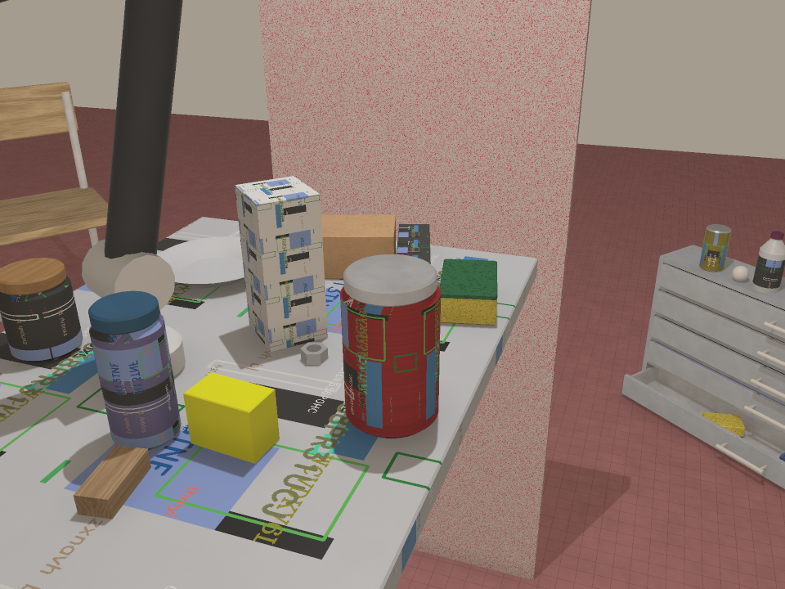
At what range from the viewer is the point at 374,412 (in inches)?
25.97

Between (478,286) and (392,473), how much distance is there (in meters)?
0.309

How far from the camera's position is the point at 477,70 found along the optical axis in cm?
123.6

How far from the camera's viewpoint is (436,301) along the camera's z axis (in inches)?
25.02

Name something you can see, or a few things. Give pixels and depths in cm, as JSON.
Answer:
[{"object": "box", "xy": [283, 261], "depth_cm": 78.3}, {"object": "block", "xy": [232, 416], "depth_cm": 63.2}]

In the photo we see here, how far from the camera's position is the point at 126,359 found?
2.019ft

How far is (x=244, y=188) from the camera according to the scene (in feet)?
2.594

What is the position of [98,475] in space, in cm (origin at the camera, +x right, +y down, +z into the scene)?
(-24.0, 14.8, 60.2)

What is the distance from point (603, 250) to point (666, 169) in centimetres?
148.5

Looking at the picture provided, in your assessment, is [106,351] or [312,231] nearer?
[106,351]

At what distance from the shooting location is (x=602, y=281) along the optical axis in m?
3.100

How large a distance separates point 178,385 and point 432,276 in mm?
304

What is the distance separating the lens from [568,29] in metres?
1.161

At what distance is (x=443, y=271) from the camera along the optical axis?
91.7 centimetres

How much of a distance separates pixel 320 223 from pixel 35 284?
301 millimetres

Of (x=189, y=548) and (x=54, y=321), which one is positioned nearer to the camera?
(x=189, y=548)

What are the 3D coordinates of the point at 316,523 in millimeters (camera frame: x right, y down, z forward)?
(-59, 179, 579)

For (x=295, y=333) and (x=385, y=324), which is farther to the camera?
(x=295, y=333)
